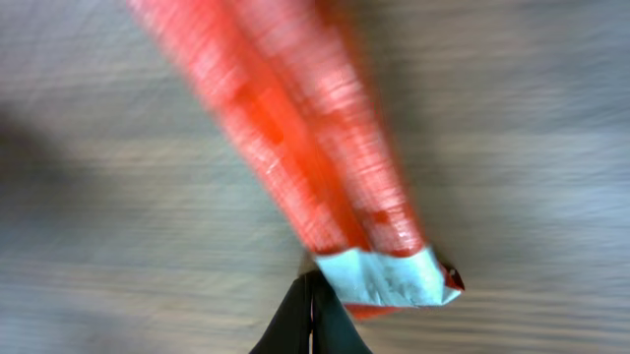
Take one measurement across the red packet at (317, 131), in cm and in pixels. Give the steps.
Actual span: about 3.0 cm
Edges: (257, 174), (370, 94)
Apparent span = sqrt((370 - 257)^2 + (174 - 94)^2) = 138 px
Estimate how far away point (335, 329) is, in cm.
6.3
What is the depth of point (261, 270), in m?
0.10
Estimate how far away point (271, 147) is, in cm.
6.8
